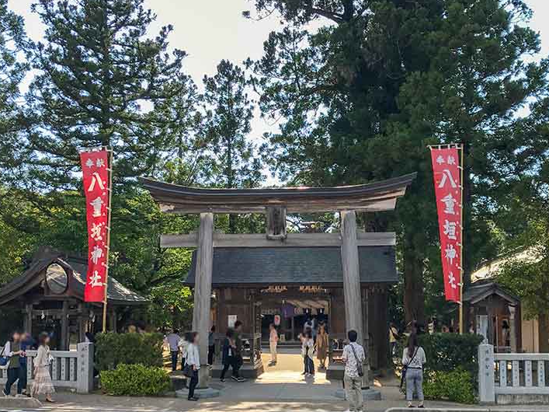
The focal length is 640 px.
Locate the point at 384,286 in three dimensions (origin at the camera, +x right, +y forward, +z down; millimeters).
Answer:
(3799, 21994, 2769)

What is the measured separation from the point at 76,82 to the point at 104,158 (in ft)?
33.5

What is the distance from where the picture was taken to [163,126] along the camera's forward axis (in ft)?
91.5

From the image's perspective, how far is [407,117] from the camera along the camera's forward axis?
21598 millimetres

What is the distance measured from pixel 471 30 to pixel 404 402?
11.7m

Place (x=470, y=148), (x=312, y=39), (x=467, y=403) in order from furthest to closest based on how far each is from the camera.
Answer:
(x=312, y=39) → (x=470, y=148) → (x=467, y=403)

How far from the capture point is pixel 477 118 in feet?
65.2

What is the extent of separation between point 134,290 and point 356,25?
13665mm

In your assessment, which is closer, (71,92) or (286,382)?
(286,382)

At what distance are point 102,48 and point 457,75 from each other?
47.0 feet

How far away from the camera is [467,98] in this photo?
20.1 metres

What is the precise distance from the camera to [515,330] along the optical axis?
83.2ft

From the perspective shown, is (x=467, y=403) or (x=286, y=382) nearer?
(x=467, y=403)

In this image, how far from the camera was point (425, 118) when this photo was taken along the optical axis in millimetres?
20108

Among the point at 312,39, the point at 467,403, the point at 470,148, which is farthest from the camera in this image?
the point at 312,39

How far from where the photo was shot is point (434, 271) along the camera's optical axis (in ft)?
67.4

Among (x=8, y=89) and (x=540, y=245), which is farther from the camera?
(x=8, y=89)

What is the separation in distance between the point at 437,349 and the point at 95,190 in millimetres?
9709

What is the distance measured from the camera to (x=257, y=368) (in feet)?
71.2

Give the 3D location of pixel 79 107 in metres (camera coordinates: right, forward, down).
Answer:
(-8.05, 26.62, -4.06)

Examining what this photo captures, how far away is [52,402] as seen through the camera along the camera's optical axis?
1514cm

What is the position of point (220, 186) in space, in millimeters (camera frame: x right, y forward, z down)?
(-2644, 31699, -978)

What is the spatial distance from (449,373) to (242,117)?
19602 millimetres
